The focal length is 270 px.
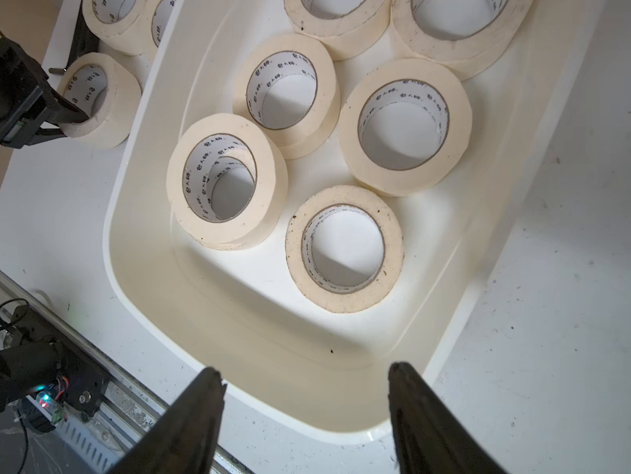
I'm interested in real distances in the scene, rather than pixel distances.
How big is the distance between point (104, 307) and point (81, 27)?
399mm

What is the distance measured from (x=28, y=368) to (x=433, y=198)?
533 millimetres

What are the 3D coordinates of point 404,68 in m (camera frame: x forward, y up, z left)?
(0.253, 0.147, -0.082)

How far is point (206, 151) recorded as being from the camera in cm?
26.3

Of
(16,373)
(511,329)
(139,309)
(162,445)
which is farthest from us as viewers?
(16,373)

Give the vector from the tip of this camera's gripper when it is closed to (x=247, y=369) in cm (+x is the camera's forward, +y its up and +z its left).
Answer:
(15.3, -6.6, 6.3)

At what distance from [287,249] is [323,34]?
207mm

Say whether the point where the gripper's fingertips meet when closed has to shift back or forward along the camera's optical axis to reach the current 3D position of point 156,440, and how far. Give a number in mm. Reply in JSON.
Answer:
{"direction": "back", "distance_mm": 33}

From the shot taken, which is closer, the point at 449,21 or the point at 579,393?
the point at 579,393

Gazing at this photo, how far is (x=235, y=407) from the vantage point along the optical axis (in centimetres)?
31.1

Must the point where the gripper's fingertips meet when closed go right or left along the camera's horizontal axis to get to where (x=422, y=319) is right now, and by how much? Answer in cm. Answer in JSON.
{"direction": "right", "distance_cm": 9.2}

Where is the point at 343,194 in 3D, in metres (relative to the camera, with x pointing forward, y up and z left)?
(0.260, 0.039, -0.027)

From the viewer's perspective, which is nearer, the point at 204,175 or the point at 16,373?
the point at 204,175

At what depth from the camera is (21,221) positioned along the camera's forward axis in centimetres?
39.0

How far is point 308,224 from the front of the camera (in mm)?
267

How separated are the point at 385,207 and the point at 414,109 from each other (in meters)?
0.113

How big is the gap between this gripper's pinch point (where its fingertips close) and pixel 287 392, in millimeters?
164

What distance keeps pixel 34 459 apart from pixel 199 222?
0.430 metres

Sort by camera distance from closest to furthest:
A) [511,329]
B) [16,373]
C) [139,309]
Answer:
[139,309]
[511,329]
[16,373]

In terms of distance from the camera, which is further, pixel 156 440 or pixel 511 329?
pixel 511 329

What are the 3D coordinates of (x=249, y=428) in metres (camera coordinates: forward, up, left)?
(0.307, -0.208, 0.077)

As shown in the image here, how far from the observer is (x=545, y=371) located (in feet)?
0.841

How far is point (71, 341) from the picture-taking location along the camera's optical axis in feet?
1.179

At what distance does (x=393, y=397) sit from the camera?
96 mm

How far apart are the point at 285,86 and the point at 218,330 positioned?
0.895 ft

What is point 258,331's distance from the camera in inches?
11.91

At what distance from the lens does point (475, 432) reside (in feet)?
0.869
